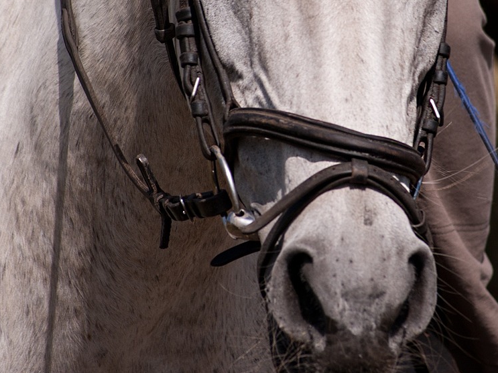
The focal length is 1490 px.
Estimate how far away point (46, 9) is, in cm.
130.1
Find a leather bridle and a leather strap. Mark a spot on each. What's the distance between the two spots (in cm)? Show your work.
Leather bridle: at (262, 121), depth ≈ 105.6 cm
Leather strap: at (324, 139), depth ≈ 102.7 cm
Gap in the image plane ≈ 4.5 cm
Depth gap = 105.6 - 102.7 = 2.9 cm
Total distance = √(gap in the image plane² + depth gap²) = √(4.5² + 2.9²) = 5.4 cm
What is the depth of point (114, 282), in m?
1.279
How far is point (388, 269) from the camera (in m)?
1.018
